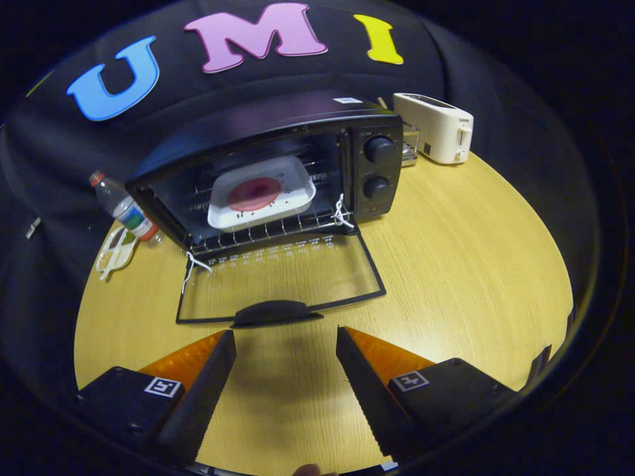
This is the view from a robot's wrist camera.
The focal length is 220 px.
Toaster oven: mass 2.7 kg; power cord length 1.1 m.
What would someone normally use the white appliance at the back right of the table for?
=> It is a toaster, normally used for toasting slices of bread.
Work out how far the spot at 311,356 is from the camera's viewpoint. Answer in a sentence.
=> From where the picture was taken, the spot at 311,356 is about 20.3 cm away.
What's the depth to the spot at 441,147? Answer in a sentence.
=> The spot at 441,147 lies at roughly 37.4 cm from the camera.
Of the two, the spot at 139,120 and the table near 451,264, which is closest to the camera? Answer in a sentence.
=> When the spot at 139,120 and the table near 451,264 are compared by distance to the camera, the closer is the table near 451,264.
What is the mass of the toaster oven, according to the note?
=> 2.7 kg
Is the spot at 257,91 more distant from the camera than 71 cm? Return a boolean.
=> False
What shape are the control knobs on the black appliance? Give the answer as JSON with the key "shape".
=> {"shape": "round"}
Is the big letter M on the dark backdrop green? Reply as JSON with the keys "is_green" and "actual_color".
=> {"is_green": false, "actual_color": "pink"}
